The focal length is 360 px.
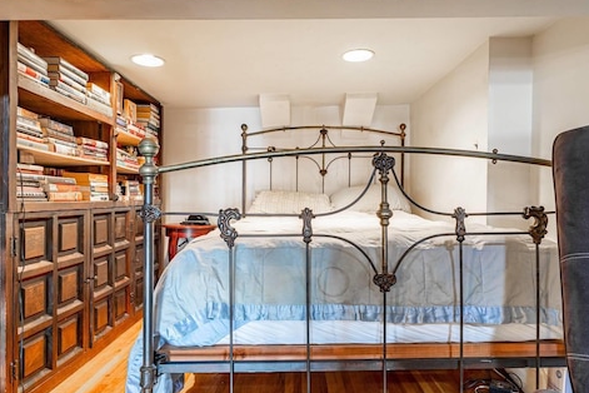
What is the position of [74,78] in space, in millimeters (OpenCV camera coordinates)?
(-1309, -702, 2239)

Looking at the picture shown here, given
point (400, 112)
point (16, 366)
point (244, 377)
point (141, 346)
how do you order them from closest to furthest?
1. point (141, 346)
2. point (16, 366)
3. point (244, 377)
4. point (400, 112)

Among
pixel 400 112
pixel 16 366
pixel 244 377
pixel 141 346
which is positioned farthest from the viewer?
pixel 400 112

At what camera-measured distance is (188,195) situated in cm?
376

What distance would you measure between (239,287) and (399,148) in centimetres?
70

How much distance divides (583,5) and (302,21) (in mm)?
1212

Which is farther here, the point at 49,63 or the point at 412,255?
the point at 49,63

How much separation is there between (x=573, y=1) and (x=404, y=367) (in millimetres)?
1243

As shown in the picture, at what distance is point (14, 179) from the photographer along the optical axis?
1693 millimetres

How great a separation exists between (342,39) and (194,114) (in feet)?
6.78

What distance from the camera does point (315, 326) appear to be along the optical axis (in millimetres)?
1213

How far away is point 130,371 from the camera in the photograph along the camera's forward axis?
1.18 metres

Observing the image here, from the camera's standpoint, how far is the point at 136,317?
2.90 metres

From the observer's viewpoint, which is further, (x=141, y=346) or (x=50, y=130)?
(x=50, y=130)

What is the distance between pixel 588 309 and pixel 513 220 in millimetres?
1508

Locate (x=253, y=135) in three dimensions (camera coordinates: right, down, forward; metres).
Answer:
(-0.40, -0.59, 3.63)

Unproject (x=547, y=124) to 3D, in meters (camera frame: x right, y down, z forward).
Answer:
(1.34, -0.38, 1.90)

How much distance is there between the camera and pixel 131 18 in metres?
1.21

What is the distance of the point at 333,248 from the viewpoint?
4.02 feet

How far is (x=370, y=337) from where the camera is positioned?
121 cm

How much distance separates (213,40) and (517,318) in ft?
6.77

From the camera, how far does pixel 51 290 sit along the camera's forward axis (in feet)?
6.35

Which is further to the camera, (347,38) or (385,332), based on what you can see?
(347,38)
